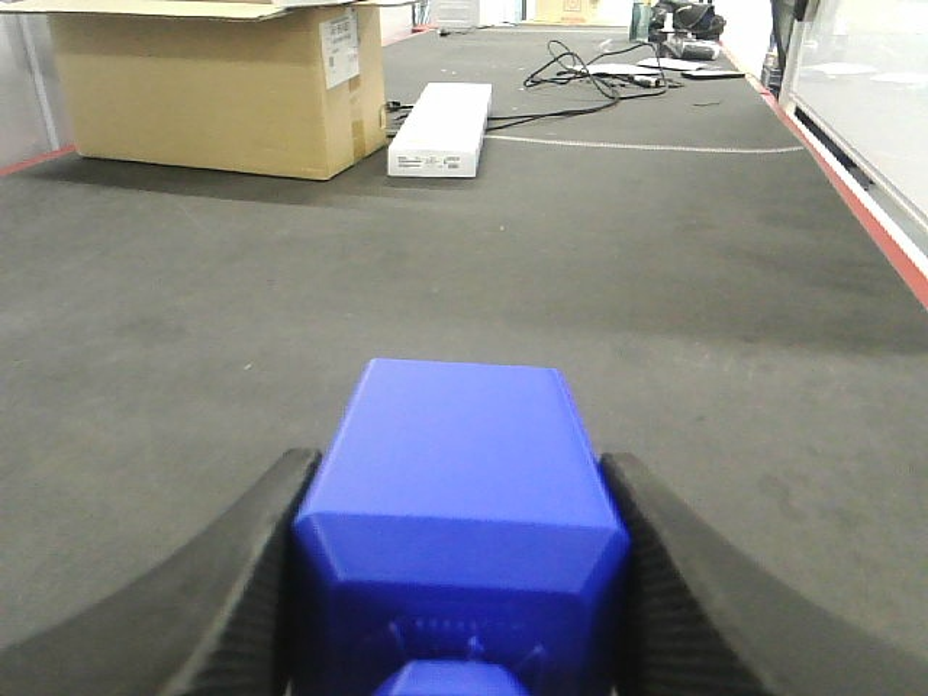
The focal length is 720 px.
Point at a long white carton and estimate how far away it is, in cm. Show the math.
Location: (440, 128)
Edge pixels: (398, 130), (485, 130)
Span in pixels = 485 - 398 = 87 px
Physical span ≈ 14.7 cm
Distance from the camera = focal length * physical span / span in pixels = 720 * 14.7 / 87 = 121.7 cm
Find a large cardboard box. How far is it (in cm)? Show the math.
Location: (218, 93)
Edge pixels: (61, 89), (383, 89)
Span in pixels = 383 - 61 = 322 px
Physical span ≈ 51.3 cm
Distance from the camera = focal length * physical span / span in pixels = 720 * 51.3 / 322 = 114.7 cm
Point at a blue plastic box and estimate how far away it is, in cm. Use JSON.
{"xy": [461, 537], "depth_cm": 9.4}
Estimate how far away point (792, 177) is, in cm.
112.9
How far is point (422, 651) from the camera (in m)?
0.09
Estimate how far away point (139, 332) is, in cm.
67.7
